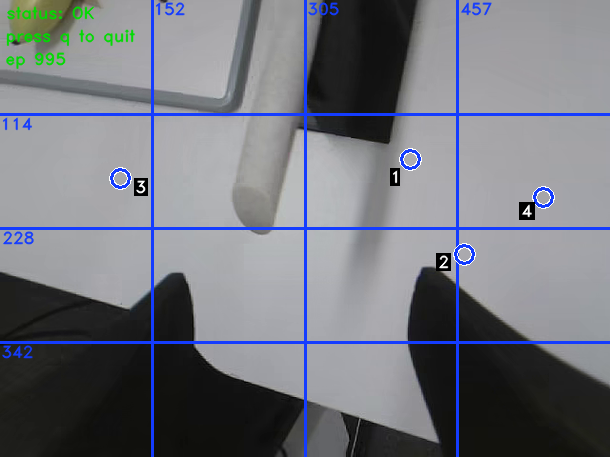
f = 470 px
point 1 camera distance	32.6 cm
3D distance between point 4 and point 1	8.8 cm
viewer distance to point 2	31.3 cm
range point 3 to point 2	26.1 cm
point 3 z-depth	36.5 cm
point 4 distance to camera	30.8 cm
